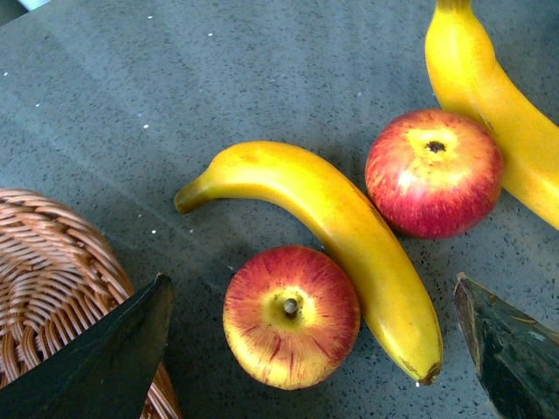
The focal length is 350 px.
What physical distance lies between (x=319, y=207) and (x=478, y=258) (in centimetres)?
10.4

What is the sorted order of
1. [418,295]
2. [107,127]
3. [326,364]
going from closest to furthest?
[326,364] < [418,295] < [107,127]

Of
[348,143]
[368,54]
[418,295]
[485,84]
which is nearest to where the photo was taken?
[418,295]

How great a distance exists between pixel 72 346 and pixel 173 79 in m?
0.293

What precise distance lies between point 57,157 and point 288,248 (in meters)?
0.249

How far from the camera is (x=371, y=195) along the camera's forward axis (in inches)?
7.97

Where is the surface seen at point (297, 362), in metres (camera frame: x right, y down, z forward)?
(0.008, 0.066, 0.154)

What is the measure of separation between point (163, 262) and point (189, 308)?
0.040 meters

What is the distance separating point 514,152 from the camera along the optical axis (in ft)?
0.649

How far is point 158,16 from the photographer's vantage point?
356mm

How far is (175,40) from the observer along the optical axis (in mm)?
336

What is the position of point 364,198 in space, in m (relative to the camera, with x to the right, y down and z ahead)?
(0.050, -0.009, 0.202)

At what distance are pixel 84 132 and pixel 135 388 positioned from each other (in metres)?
0.295

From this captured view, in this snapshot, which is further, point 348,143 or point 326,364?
point 348,143

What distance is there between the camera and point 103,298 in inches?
6.57

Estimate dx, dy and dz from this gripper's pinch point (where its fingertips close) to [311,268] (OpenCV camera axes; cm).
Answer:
(0.7, 0.5, 6.8)

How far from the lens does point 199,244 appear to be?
0.249 m

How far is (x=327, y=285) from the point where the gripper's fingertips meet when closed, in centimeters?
6.7

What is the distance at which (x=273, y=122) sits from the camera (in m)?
0.276

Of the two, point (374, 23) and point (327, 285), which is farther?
point (374, 23)

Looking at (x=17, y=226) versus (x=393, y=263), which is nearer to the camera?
(x=393, y=263)

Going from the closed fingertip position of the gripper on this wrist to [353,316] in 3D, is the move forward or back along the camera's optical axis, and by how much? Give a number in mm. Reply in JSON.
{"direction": "forward", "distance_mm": 62}

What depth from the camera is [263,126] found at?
276 mm

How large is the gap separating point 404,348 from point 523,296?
86mm

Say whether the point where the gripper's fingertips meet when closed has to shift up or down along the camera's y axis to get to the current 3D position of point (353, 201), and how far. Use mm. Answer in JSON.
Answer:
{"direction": "up", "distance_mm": 29}

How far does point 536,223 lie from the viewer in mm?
212

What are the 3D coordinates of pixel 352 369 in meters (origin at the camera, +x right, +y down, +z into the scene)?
(0.043, 0.091, 0.203)
